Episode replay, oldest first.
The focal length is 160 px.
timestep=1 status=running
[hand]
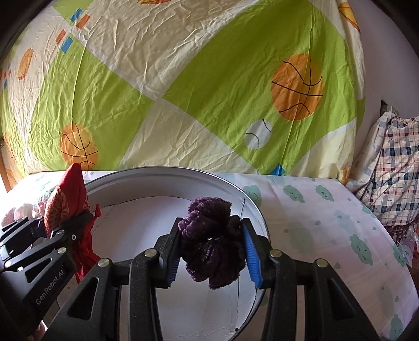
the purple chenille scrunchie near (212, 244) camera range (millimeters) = 91
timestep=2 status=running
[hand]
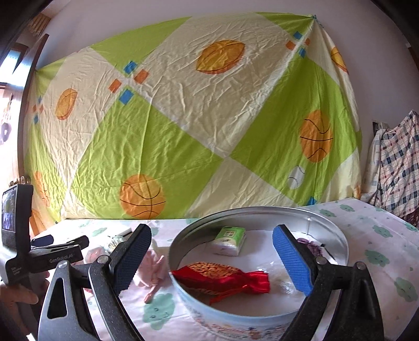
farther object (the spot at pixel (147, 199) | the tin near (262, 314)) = spot at pixel (147, 199)
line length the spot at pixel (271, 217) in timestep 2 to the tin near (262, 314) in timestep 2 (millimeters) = 225
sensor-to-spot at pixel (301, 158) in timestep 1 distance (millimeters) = 350
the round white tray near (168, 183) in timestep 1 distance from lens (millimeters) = 261
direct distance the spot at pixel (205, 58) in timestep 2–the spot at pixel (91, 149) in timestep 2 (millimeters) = 431
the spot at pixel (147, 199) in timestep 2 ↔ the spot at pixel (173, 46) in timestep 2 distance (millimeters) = 459
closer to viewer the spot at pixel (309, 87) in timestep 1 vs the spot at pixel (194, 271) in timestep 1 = spot at pixel (194, 271) in timestep 1
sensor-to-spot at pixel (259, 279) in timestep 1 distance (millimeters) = 61
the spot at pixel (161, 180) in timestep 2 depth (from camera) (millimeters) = 418
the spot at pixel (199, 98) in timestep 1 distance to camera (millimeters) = 294
